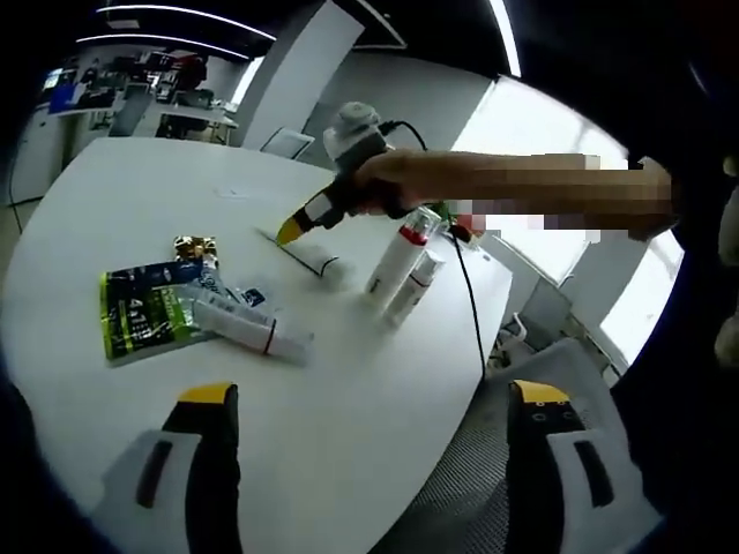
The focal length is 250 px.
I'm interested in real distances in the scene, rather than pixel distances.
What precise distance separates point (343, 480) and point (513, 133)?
2.965 m

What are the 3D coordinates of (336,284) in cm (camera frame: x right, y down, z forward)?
(-6.0, 1.3, 38.2)

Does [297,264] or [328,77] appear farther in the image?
[328,77]

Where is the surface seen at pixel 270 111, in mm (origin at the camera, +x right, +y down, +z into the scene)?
(-1182, -1870, 2124)

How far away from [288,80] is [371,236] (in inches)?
103.79

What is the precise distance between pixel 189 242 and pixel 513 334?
1681 millimetres

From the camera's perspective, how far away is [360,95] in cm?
277.9

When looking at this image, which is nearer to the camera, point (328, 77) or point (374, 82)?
point (328, 77)

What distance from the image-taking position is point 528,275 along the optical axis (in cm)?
215.7

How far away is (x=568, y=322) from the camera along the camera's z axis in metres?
1.691

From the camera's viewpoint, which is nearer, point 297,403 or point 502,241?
point 297,403

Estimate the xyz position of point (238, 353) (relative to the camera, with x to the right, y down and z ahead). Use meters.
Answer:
(-0.129, 0.074, 0.197)

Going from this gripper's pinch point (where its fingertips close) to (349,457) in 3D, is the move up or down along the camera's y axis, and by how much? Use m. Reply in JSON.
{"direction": "down", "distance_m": 0.105}

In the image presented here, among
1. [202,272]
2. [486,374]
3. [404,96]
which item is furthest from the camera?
[404,96]

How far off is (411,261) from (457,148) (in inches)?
103.25

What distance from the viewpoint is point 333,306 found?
33.3 centimetres

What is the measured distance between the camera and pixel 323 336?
0.277 metres

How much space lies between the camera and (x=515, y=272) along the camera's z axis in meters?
2.227

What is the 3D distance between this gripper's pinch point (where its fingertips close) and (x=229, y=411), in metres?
0.075

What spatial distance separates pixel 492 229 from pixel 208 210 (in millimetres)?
2495

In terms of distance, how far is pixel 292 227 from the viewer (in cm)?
28.9

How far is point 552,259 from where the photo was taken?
2014 mm

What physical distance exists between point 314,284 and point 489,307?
543 mm

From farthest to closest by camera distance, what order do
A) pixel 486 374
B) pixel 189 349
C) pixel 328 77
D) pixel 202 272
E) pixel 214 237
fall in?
pixel 328 77
pixel 486 374
pixel 214 237
pixel 202 272
pixel 189 349

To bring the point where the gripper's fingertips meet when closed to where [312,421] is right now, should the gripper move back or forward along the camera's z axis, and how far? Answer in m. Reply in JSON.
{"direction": "forward", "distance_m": 0.057}

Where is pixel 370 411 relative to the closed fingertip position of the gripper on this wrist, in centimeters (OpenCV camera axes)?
(-0.2, 8.6, 9.4)

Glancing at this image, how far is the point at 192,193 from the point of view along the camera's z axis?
37.2 cm
